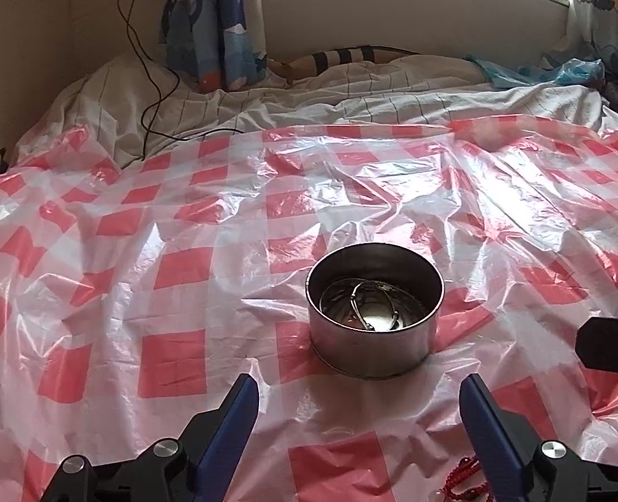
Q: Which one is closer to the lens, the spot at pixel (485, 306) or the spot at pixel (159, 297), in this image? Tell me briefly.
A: The spot at pixel (485, 306).
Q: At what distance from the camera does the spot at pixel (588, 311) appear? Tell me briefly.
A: Roughly 22.1 centimeters from the viewpoint.
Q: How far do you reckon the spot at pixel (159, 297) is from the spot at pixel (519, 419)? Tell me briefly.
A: Around 29.0 centimeters, point to point.
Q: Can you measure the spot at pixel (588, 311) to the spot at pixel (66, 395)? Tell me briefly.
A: About 44.9 centimeters, straight-line.
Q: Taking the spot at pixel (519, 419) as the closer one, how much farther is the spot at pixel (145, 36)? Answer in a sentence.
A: The spot at pixel (145, 36) is farther by 69.0 centimeters.
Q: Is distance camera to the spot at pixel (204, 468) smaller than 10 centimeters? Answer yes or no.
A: Yes
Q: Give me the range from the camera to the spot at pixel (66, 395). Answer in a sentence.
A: Its depth is about 21.8 centimeters.
